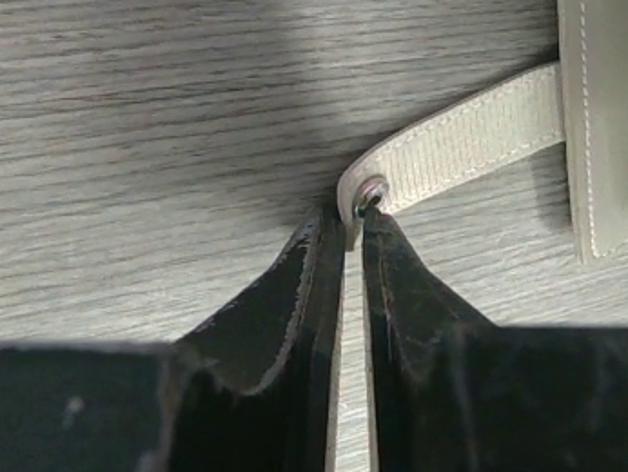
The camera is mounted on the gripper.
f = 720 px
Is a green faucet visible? Nope
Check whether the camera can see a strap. Yep
